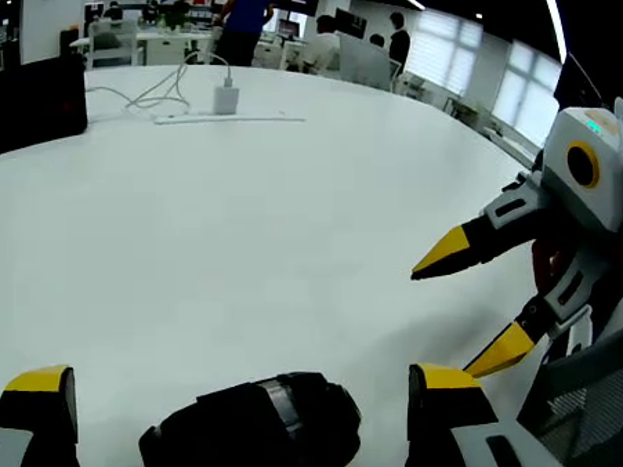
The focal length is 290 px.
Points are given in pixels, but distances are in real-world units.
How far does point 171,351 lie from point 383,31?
6812mm

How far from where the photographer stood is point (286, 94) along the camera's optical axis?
75.2cm

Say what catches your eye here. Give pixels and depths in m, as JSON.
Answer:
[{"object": "white table", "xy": [246, 224], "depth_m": 0.273}]

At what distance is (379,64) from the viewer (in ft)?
5.102

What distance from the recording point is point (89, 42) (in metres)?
1.758

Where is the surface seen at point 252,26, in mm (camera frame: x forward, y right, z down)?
(2237, -472, -1946)

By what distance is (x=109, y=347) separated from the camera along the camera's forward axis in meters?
0.142

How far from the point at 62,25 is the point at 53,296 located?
5493 millimetres

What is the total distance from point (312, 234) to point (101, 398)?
0.230m

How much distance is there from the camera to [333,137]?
54.7 cm

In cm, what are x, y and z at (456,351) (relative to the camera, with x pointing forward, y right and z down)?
(22.3, 13.2, 10.2)

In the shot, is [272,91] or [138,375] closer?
[138,375]

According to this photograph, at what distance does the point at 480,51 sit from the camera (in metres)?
3.926

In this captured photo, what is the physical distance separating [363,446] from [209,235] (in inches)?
8.16

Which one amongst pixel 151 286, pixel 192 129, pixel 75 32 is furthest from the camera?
pixel 75 32

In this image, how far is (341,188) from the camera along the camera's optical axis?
38.4cm

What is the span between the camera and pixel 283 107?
2.085 feet

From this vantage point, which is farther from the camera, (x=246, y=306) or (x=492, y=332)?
(x=492, y=332)
